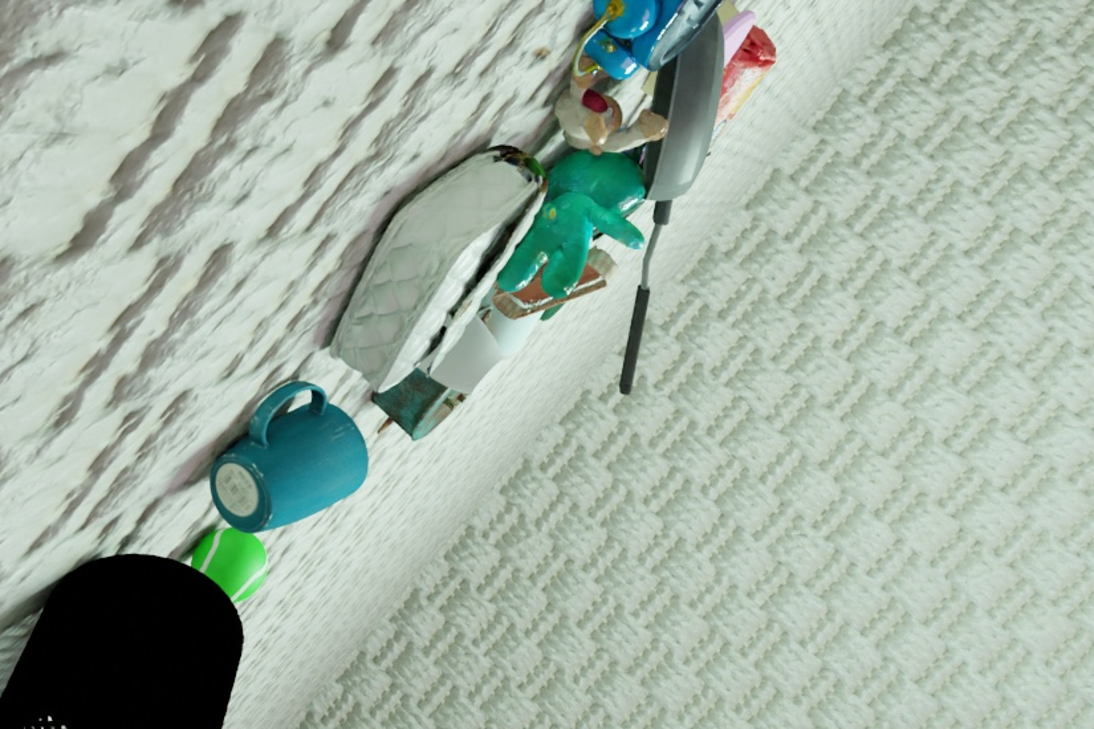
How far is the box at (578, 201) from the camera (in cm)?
110.8
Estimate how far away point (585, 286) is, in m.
1.085
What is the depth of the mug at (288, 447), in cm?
93.3
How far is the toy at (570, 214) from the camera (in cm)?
100.3
